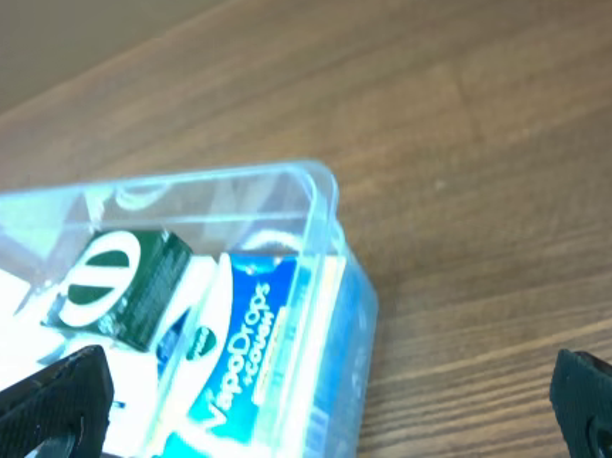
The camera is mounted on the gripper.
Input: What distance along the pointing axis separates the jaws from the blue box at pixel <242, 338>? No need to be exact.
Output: approximately 4 inches
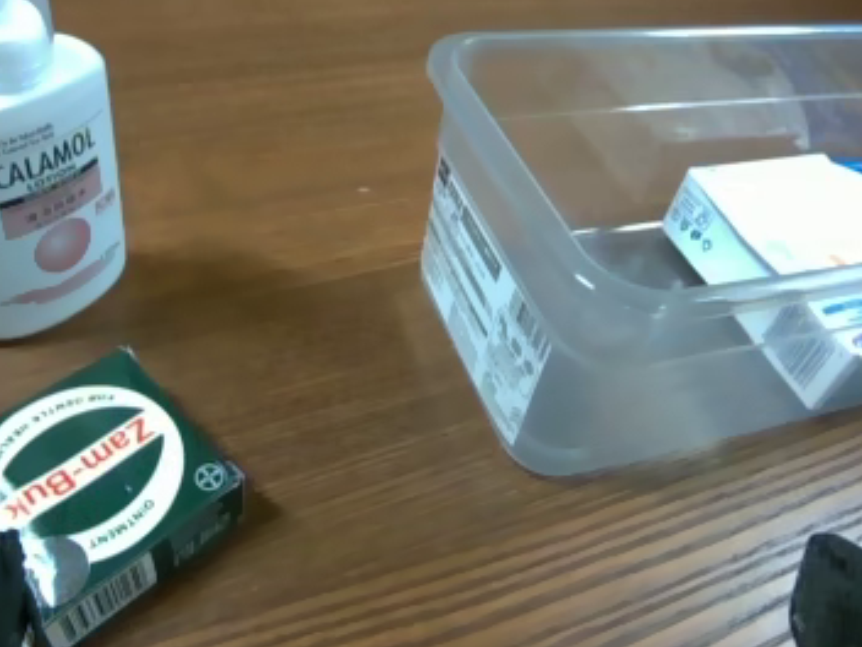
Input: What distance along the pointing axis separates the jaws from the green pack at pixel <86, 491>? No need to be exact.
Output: approximately 4 inches
